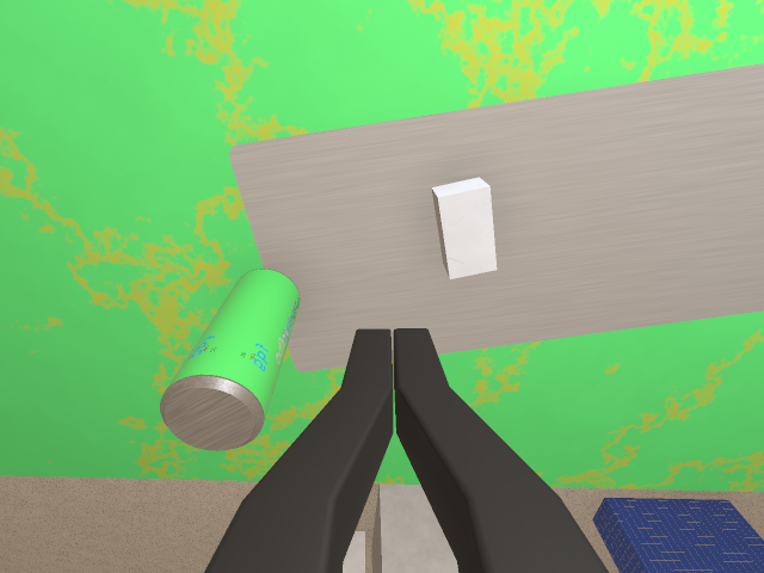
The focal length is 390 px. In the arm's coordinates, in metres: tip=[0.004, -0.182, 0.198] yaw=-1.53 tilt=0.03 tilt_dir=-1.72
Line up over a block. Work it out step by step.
Block: pixel (466, 227)
Going straight down, the gripper lands at: (375, 178)
Error right in the image ≈ 0.061 m
Error up in the image ≈ -0.029 m
Image right, in the arm's axes = (cos(yaw), sin(yaw)) = (cos(-1.53), sin(-1.53)) = (0.041, -0.999)
Image up, in the arm's axes = (-sin(yaw), cos(yaw)) = (0.999, 0.041)
Move = error right · image right + error up · image up = 0.061 · (0.041, -0.999) + (-0.029) · (0.999, 0.041) = (-0.026, -0.062) m
Target = tip + move = (0.004, -0.182) + (-0.026, -0.062) = (-0.022, -0.244) m
Distance to move = √((-0.026)² + (-0.062)²) = 0.067 m
Lined up before the move (within 0.02 m)? 0.067 ≥ 0.02, so no
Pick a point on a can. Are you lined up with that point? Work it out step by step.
Can: pixel (234, 365)
Going straight down, the gripper lands at: (375, 178)
Error right in the image ≈ -0.078 m
Error up in the image ≈ -0.071 m
Image right, in the arm's axes = (cos(yaw), sin(yaw)) = (cos(-1.53), sin(-1.53)) = (0.041, -0.999)
Image up, in the arm's axes = (-sin(yaw), cos(yaw)) = (0.999, 0.041)
Move = error right · image right + error up · image up = -0.078 · (0.041, -0.999) + (-0.071) · (0.999, 0.041) = (-0.074, 0.075) m
Target = tip + move = (0.004, -0.182) + (-0.074, 0.075) = (-0.070, -0.107) m
Distance to move = √((-0.074)² + 0.075²) = 0.105 m
Lined up (within 0.02 m)? 0.105 ≥ 0.02, so no
